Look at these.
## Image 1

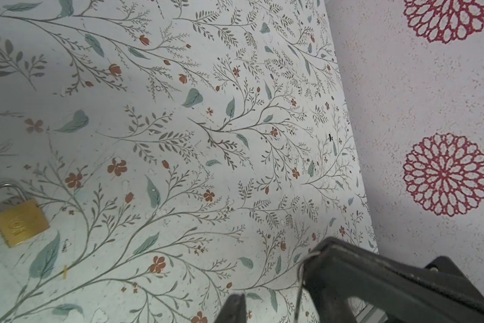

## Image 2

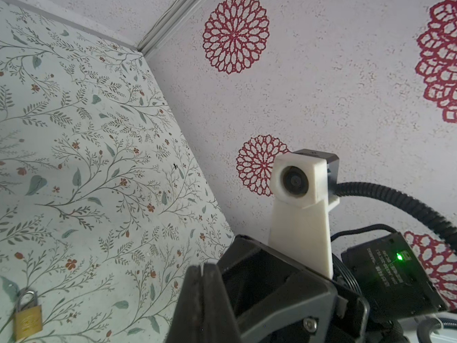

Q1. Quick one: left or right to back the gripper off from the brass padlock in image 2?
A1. right

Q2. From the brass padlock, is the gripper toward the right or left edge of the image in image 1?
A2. right

